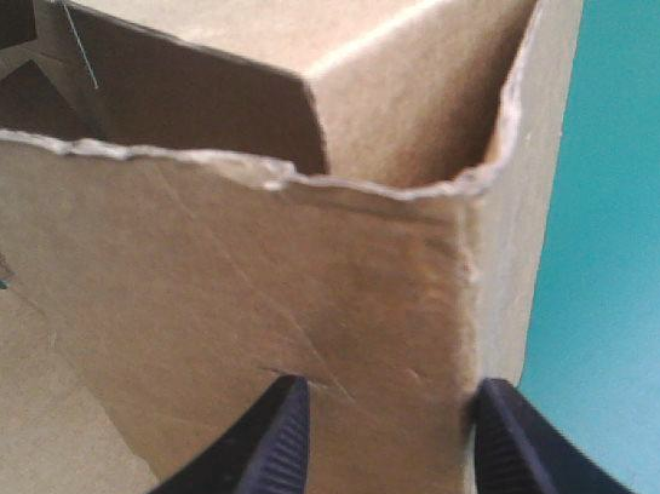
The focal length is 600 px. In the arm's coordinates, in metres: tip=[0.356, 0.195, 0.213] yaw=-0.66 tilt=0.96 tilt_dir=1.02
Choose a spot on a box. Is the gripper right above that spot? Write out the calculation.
Box: pixel (241, 279)
Spot straight below the gripper: (391, 419)
Error right in the image: about -0.023 m
Error up in the image: about 0.017 m
Image right, in the arm's axes = (cos(yaw), sin(yaw)) = (cos(-0.66), sin(-0.66)) = (0.790, -0.613)
Image up, in the arm's axes = (-sin(yaw), cos(yaw)) = (0.613, 0.790)
Move = error right * image right + error up * image up = -0.023 * (0.790, -0.613) + 0.017 * (0.613, 0.790) = (-0.008, 0.028) m
Target = tip + move = (0.356, 0.195) + (-0.008, 0.028) = (0.348, 0.223) m
Length of the move = sqrt((-0.008)^2 + 0.028^2) = 0.029 m
Lined up (within 0.02 m)? 0.029 >= 0.02, so no
